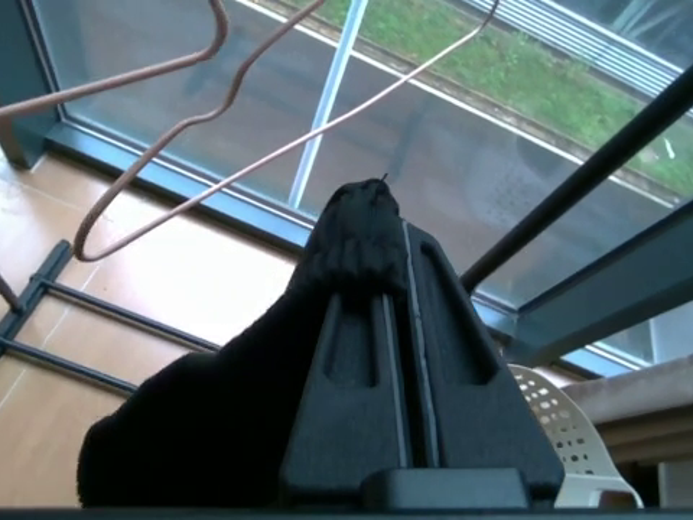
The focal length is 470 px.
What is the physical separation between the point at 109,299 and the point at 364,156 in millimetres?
751

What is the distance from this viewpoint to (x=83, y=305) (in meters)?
1.19

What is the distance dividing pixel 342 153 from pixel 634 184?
663mm

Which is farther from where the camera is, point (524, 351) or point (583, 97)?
point (524, 351)

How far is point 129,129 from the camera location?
1357 mm

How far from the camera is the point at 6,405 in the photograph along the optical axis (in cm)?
105.0

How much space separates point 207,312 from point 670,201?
113.9 cm

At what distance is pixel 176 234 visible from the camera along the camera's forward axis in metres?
1.35

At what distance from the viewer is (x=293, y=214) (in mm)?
1436

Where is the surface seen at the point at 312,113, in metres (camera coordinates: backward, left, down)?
(-1.106, 0.081, -0.345)

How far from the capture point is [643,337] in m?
1.40

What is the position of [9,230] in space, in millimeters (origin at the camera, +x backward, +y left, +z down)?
(-1228, 882, -77)

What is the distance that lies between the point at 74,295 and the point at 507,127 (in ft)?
3.62

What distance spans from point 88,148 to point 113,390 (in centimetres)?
69.2

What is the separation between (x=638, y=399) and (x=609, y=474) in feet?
0.66

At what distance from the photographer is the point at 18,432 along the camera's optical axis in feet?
3.38

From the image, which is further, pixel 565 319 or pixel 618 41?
pixel 565 319

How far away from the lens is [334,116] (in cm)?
109.3

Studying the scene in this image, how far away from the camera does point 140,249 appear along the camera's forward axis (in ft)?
4.28

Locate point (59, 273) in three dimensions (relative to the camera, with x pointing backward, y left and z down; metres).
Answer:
(-1.204, 0.735, 0.035)
